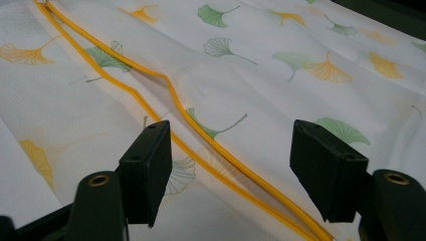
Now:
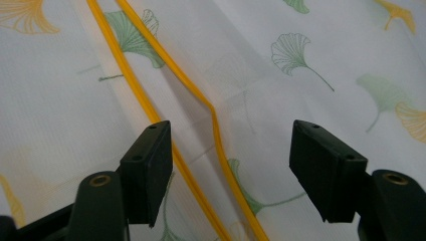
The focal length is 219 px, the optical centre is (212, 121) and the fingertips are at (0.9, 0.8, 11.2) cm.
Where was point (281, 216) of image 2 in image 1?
[233, 136]
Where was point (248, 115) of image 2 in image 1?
[196, 85]
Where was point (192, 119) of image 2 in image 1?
[157, 96]
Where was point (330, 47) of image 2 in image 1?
[247, 41]
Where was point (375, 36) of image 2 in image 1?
[276, 30]
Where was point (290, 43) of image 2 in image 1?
[217, 43]
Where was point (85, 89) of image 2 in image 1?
[78, 89]
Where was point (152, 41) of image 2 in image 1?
[120, 58]
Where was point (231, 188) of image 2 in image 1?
[192, 126]
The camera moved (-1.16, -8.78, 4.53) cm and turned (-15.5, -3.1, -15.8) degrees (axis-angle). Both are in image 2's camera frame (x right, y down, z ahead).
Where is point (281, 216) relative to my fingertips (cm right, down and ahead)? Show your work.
Same point in image 1: (233, 136)
Lens distortion: small
Without the rotation = (233, 136) rotated by (15.5, 3.1, 15.8) degrees = (249, 84)
Disparity in y = 84 - 216 = -132 px
Pixels from centre = 84 - 121 = -37 px
Depth = (focal length · move down - pixels from centre · move ahead) / disparity = (219 · (-8.78) - (-37) · 4.53) / (-132) = (-1922.82 - (-167.61)) / (-132) = -1755.21 / (-132) = 13.3 cm
Right of the camera = (x - centre x) · depth / focal length = (281 - 212) · 13.3 / 219 = 4.2 cm
Down from the camera = (y - centre y) · depth / focal length = (216 - 121) · 13.3 / 219 = 5.8 cm
Offset = (right, down, depth) - fingertips = (4.2, 5.8, 13.3) - (0.9, 0.8, 11.2) = (3.3, 5.0, 2.1) cm
If I closed now, would that point be between the fingertips? no
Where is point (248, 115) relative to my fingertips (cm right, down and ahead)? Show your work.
Same point in image 1: (196, 85)
Lens distortion: small
Without the rotation = (196, 85) rotated by (15.5, 3.1, 15.8) degrees = (227, 19)
Disparity in y = 19 - 115 = -96 px
Pixels from centre = 19 - 121 = -102 px
Depth = (focal length · move down - pixels from centre · move ahead) / disparity = (219 · (-8.78) - (-102) · 4.53) / (-96) = (-1922.82 - (-462.06)) / (-96) = -1460.76 / (-96) = 15.2 cm
Right of the camera = (x - centre x) · depth / focal length = (248 - 212) · 15.2 / 219 = 2.5 cm
Down from the camera = (y - centre y) · depth / focal length = (115 - 121) · 15.2 / 219 = -0.4 cm
Offset = (right, down, depth) - fingertips = (2.5, -0.4, 15.2) - (0.9, 0.8, 11.2) = (1.6, -1.2, 4.0) cm
If I closed now, would that point be between the fingertips? no
